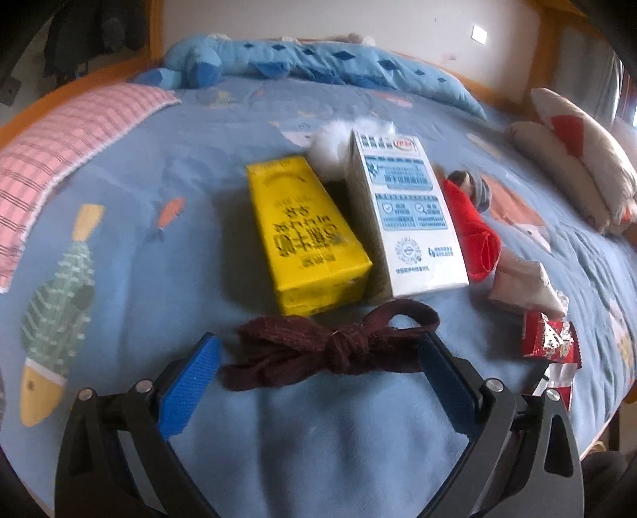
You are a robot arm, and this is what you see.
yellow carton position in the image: (305, 235)
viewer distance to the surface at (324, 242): 129 mm.
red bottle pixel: Can't see any red bottle.
